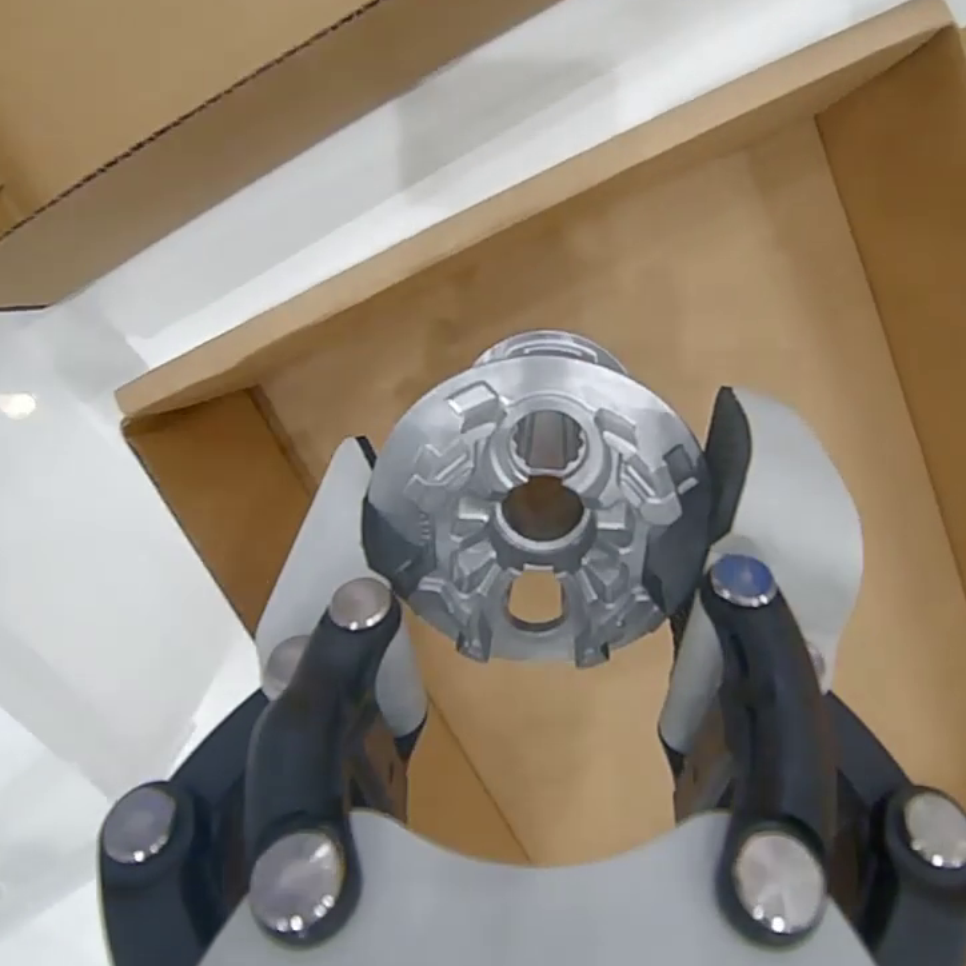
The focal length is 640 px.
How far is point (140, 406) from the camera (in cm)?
14.7
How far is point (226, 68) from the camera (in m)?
0.194
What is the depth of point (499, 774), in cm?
25.1
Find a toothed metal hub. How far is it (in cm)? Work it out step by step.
Position in the image: (537, 458)
Edge pixels: (427, 394), (658, 626)
Span in pixels = √((658 - 427)² + (626 - 394)²) = 327 px
Real span ≈ 5.7 cm
Distance = focal length × real span / span in pixels = 640 × 5.7 / 327 = 11.2 cm
